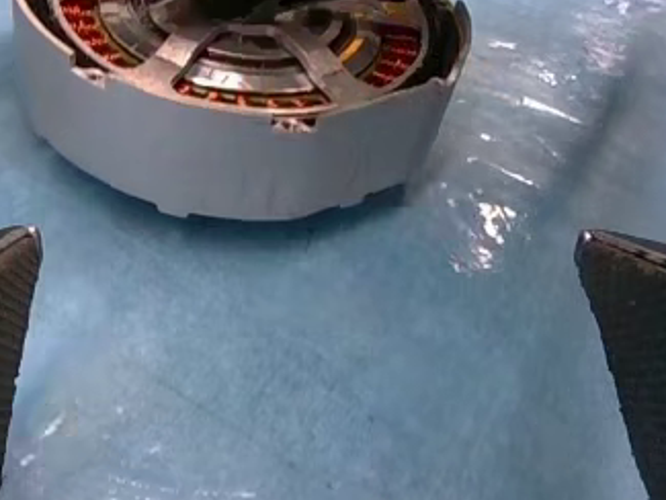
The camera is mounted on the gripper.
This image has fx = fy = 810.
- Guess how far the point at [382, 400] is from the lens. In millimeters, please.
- ~139 millimeters
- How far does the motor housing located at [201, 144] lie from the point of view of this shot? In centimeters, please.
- ~13.4 centimeters
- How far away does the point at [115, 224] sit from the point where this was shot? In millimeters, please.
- ~152 millimeters
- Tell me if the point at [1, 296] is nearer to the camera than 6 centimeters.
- Nope
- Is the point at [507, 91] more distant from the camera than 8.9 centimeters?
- Yep
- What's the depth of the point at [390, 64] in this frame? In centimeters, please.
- ~15.4 centimeters
